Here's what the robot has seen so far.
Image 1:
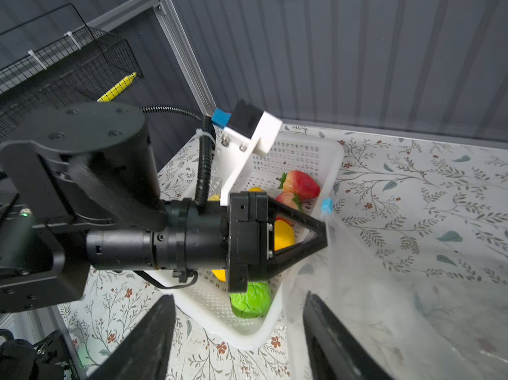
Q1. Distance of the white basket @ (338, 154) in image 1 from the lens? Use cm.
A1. 38.2 centimetres.

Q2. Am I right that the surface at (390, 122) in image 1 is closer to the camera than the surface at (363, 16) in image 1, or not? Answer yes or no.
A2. No.

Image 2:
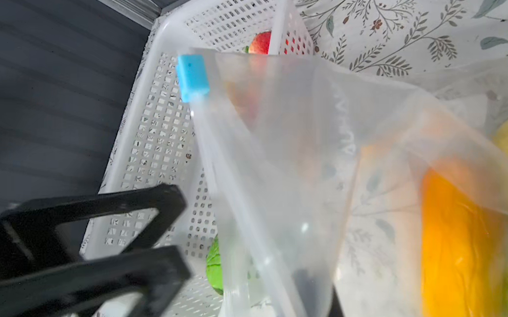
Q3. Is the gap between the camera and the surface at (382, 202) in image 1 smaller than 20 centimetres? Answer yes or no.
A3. No.

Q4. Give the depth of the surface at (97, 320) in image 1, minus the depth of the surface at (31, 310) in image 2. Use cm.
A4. 31.2 centimetres.

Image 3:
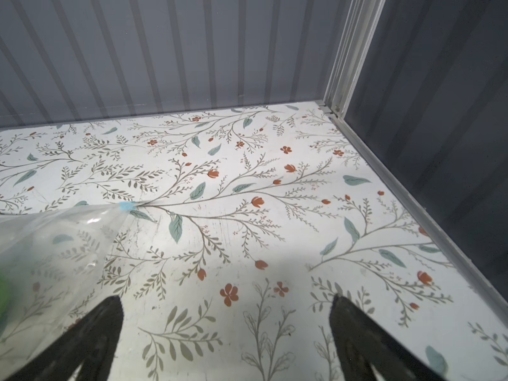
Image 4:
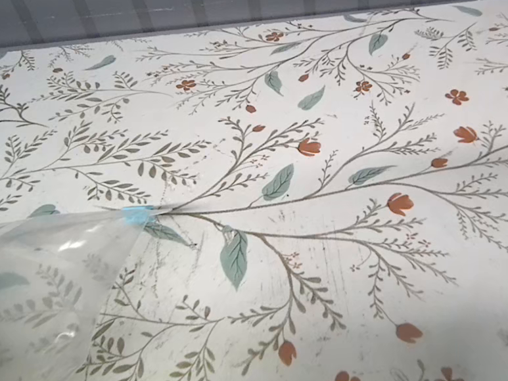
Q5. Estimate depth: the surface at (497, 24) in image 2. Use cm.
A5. 24.9 centimetres.

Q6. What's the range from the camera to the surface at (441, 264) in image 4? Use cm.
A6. 22.2 centimetres.

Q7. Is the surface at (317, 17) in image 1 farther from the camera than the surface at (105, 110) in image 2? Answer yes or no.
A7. No.

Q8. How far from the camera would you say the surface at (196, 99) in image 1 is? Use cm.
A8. 80.6 centimetres.

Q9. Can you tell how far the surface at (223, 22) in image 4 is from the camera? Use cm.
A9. 46.6 centimetres.

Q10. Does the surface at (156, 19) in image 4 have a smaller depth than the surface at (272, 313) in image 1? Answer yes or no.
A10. No.

